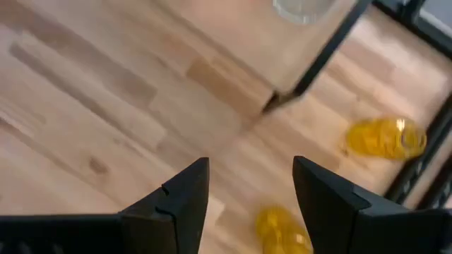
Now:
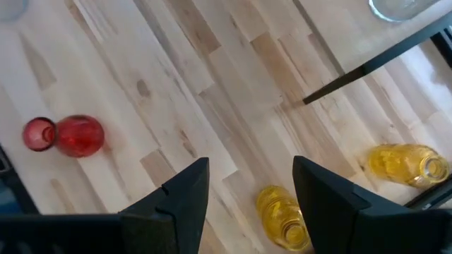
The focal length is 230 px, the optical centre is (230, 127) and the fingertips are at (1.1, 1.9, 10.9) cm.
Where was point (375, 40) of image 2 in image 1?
[299, 46]
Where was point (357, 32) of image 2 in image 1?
[278, 45]
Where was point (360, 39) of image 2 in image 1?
[285, 51]
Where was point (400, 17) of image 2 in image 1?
[317, 13]
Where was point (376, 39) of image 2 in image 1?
[300, 45]
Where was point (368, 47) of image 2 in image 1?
[294, 58]
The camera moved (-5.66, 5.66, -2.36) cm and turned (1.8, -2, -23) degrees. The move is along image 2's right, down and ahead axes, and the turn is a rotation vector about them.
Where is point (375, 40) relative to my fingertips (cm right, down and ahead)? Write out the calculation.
Match in image 1: (299, 46)
Lens distortion: small
Without the rotation = (299, 46) rotated by (-1.8, 2, 23) degrees = (332, 88)
Shift in y = 88 - 40 = 48 px
Pixels from centre = 88 - 127 = -39 px
Depth = (focal length * move down - pixels from centre * move ahead) / shift = (230 * 5.66 - (-39) * (-2.36)) / 48 = (1301.8 - 92.04) / 48 = 1209.76 / 48 = 25.2 cm
Right of the camera: about 16.0 cm
Down from the camera: about -9.7 cm
Offset = (right, down, depth) - fingertips = (16.0, -9.7, 25.2) - (1.1, 1.9, 10.9) = (14.9, -11.6, 14.3) cm
Between the fingers? no
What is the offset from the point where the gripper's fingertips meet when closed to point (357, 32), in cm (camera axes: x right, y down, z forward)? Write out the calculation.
Match in image 1: (278, 45)
Lens distortion: small
Without the rotation = (278, 45) rotated by (-1.8, 2, 23) degrees = (313, 79)
Shift in y = 79 - 32 = 47 px
Pixels from centre = 79 - 127 = -48 px
Depth = (focal length * move down - pixels from centre * move ahead) / shift = (230 * 5.66 - (-48) * (-2.36)) / 47 = (1301.8 - 113.28) / 47 = 1188.52 / 47 = 25.3 cm
Right of the camera: about 14.1 cm
Down from the camera: about -10.6 cm
Offset = (right, down, depth) - fingertips = (14.1, -10.6, 25.3) - (1.1, 1.9, 10.9) = (13.0, -12.5, 14.4) cm
Between the fingers? no
